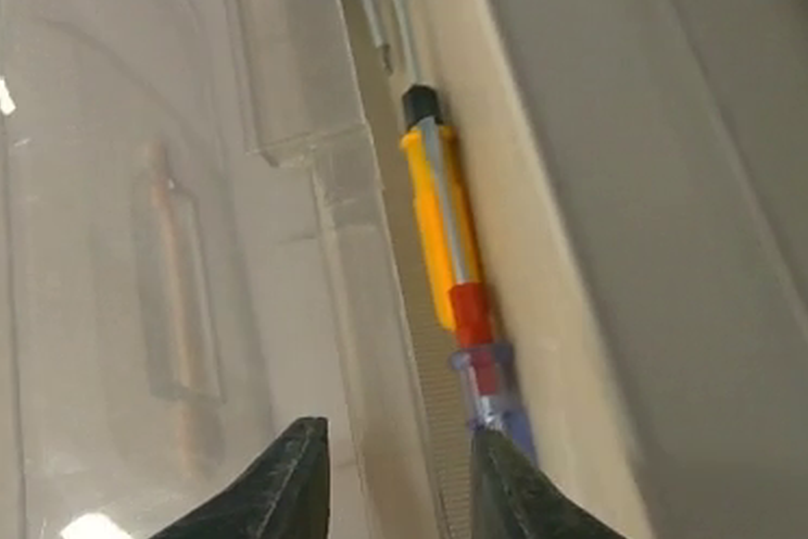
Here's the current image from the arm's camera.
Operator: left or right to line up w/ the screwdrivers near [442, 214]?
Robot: Right for the screwdrivers near [442, 214].
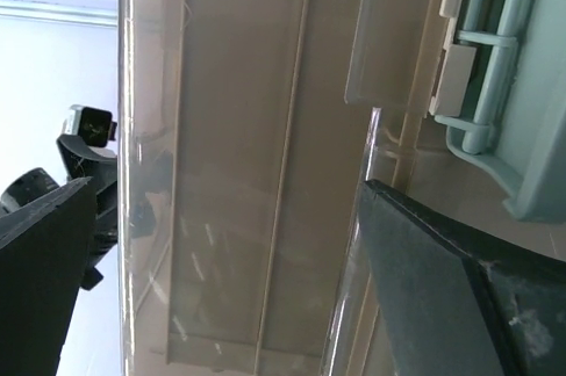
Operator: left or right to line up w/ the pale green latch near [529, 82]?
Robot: Right for the pale green latch near [529, 82].
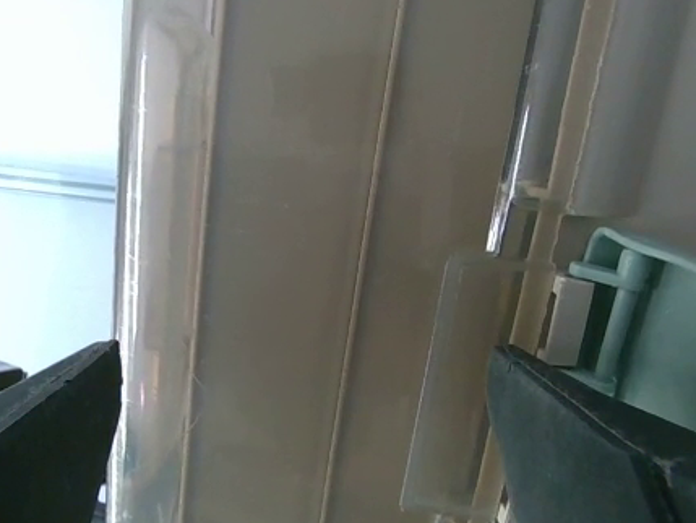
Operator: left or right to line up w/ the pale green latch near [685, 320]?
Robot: Right for the pale green latch near [685, 320].
